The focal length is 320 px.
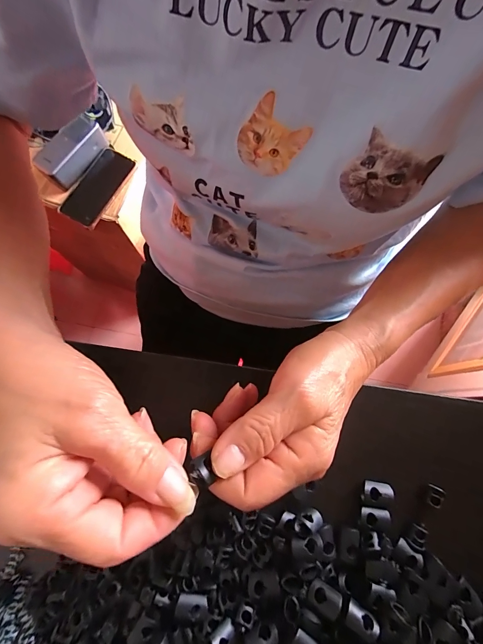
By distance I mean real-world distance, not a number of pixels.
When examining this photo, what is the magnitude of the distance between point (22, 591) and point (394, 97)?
37.7cm

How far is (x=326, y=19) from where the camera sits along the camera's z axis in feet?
0.549

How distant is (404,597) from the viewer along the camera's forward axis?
0.196 metres

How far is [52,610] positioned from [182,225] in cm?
31.2

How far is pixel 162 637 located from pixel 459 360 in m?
0.787

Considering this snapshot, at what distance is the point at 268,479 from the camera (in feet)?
0.529

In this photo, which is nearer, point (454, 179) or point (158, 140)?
point (454, 179)

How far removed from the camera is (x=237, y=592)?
20.3 cm

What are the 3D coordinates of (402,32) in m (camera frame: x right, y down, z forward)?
(0.082, -0.147, 0.160)

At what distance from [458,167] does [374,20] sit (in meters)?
0.094

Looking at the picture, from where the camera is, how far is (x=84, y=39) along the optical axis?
0.185 m

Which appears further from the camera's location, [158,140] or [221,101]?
[158,140]

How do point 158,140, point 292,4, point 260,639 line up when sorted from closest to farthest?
point 292,4, point 260,639, point 158,140

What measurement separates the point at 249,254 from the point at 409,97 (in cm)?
16.4

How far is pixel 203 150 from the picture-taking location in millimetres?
219

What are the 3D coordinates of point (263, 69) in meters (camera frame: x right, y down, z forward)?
(0.013, -0.151, 0.188)

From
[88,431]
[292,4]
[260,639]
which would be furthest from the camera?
[260,639]

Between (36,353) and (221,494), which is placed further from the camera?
(221,494)

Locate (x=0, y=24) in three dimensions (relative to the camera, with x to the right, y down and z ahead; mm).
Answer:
(-141, -174, 185)

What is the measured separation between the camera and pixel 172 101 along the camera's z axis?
0.665 ft

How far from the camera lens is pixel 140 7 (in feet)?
0.578

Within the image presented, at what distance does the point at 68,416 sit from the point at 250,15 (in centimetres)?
21.8

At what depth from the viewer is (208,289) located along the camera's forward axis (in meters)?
0.361
